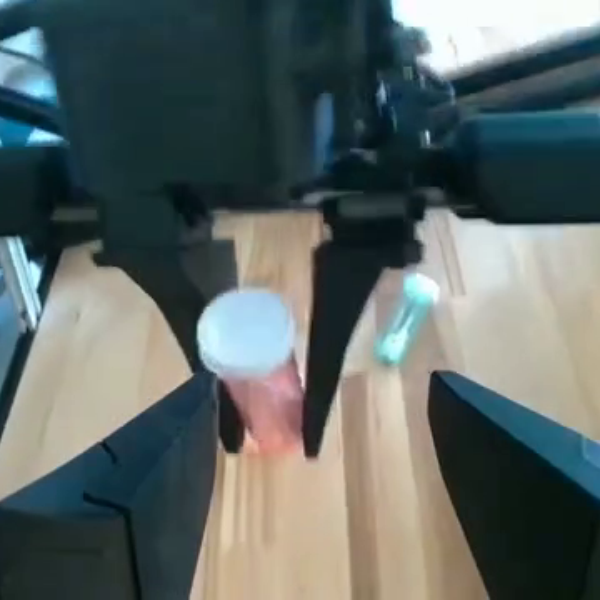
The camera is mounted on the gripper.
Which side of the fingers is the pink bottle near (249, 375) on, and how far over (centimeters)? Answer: 1.9 cm left
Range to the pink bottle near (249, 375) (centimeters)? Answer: 13.9 cm
